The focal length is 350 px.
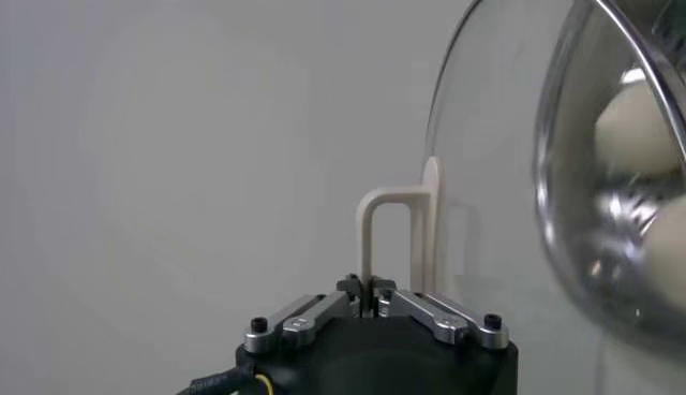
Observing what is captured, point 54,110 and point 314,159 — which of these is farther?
point 54,110

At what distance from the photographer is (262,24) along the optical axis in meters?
0.54

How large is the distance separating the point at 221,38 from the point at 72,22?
274mm

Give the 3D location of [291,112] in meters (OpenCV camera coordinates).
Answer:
(-0.085, -0.135, 0.537)

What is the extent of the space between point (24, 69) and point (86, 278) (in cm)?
37.5

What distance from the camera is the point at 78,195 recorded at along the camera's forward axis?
1.918 feet

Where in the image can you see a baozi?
(631,123)

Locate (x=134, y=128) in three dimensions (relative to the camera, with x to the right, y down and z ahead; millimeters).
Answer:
(-343, -117, 565)

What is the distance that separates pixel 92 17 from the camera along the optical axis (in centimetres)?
58.7

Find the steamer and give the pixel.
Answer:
(600, 279)

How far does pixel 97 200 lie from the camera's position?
577 millimetres

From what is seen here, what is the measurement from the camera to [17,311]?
59.0 centimetres

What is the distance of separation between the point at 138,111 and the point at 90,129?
98 millimetres

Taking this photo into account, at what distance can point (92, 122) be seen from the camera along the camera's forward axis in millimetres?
582

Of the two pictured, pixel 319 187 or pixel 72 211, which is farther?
pixel 72 211

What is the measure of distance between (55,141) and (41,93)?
0.09 m

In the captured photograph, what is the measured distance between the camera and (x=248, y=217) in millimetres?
548

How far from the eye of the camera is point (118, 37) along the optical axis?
0.57 metres

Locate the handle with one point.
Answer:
(391, 216)
